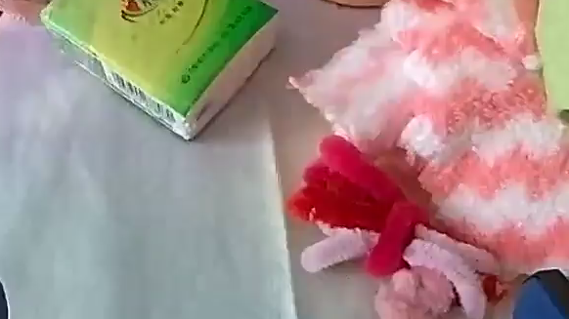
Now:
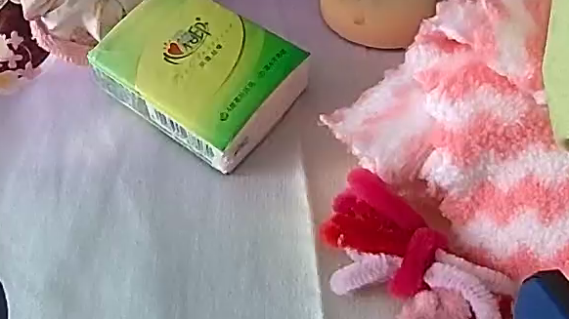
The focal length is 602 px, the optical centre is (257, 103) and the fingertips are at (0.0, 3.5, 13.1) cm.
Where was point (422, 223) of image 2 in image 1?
[401, 196]
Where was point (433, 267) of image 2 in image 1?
[413, 244]
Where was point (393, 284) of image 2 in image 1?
[369, 261]
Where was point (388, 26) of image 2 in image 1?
out of view
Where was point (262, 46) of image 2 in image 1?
[227, 3]
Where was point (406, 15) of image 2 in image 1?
out of view
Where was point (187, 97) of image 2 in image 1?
[146, 57]
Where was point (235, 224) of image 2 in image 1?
[198, 195]
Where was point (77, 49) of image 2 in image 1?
[30, 7]
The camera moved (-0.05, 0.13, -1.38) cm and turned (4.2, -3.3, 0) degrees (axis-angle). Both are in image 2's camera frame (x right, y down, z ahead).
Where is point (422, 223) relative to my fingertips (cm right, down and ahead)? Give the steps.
In image 1: (401, 196)
Lens distortion: too large to triangulate
Depth ~ 15.8 cm
Right of the camera ~ 4.5 cm
Down from the camera ~ 3.3 cm
From the fingertips = (right, down, depth) - fingertips = (4.5, 3.3, 15.8) - (0.0, 3.5, 13.1) = (4.5, -0.2, 2.7) cm
If I closed now, would that point be between the fingertips? no
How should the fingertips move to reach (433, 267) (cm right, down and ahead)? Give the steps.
In image 1: (413, 244)
Lens distortion: too large to triangulate
Depth ~ 14.7 cm
Right of the camera ~ 4.6 cm
Down from the camera ~ 4.3 cm
From the fingertips = (right, down, depth) - fingertips = (4.6, 4.3, 14.7) - (0.0, 3.5, 13.1) = (4.6, 0.8, 1.6) cm
If I closed now, would that point be between the fingertips? maybe
